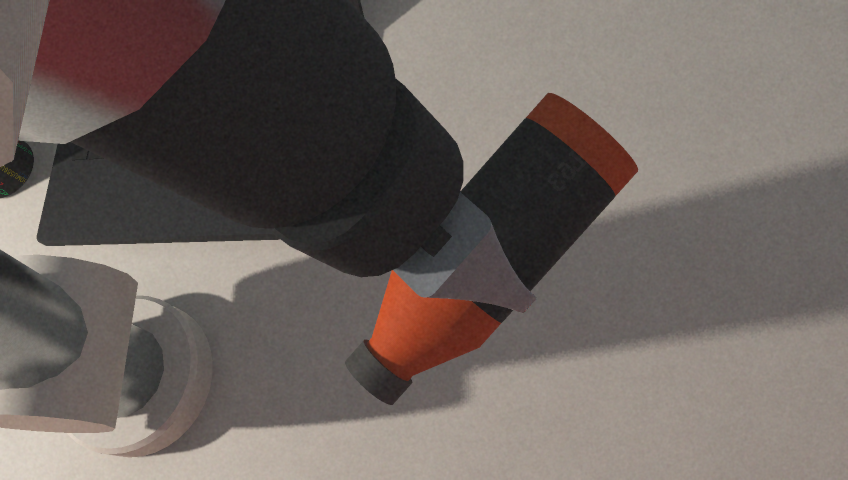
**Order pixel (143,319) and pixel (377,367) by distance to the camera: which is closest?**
Pixel (377,367)

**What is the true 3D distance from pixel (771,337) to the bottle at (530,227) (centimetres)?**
About 33.9 cm

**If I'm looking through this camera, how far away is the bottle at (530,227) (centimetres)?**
About 34.2 cm

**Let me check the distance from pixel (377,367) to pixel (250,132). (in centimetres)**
About 20.4 cm

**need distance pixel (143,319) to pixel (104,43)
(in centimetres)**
About 58.4 cm

